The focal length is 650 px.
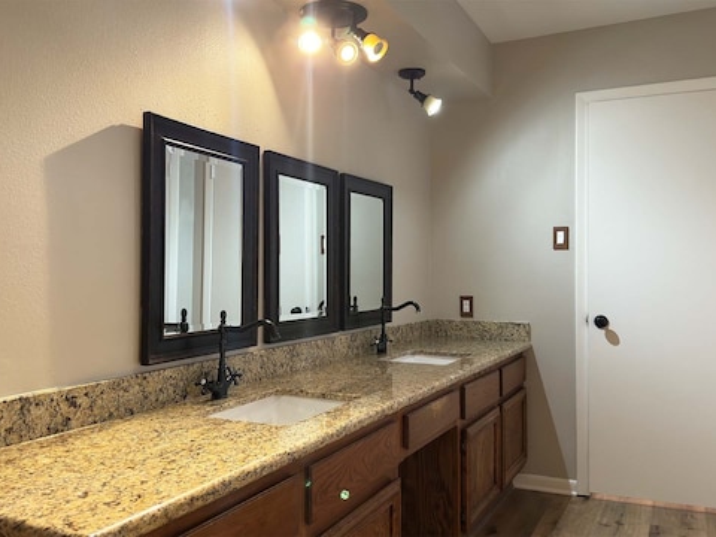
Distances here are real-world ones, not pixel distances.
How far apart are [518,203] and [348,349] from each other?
1.43 m

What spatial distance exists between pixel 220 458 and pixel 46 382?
0.49 m

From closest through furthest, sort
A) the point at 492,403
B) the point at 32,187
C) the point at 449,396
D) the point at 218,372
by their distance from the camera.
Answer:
1. the point at 32,187
2. the point at 218,372
3. the point at 449,396
4. the point at 492,403

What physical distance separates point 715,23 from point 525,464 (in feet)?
8.05

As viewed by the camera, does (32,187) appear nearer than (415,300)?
Yes

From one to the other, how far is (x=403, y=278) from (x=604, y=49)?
5.25 ft

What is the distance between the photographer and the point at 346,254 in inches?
113

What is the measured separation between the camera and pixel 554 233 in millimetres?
3565

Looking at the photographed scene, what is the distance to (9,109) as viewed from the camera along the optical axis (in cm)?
139

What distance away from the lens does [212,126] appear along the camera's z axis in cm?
204

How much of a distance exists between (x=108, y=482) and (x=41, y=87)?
908mm

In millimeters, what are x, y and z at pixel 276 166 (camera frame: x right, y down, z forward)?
(-295, -370, 2347)

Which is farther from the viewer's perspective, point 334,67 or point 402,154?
point 402,154

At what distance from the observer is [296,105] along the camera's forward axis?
8.21ft

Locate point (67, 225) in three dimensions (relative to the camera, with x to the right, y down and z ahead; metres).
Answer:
(-0.70, -0.10, 1.53)

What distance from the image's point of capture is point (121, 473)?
3.92 ft

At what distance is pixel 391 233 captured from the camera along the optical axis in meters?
3.31

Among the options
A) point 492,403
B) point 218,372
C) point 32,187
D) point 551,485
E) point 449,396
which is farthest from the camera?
point 551,485

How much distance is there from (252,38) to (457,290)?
2.02 metres

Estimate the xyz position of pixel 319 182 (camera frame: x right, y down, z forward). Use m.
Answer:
(-0.16, -0.35, 2.65)

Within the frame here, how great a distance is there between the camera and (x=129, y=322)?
5.64 feet

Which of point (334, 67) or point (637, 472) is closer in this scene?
point (334, 67)

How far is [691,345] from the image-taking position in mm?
3316
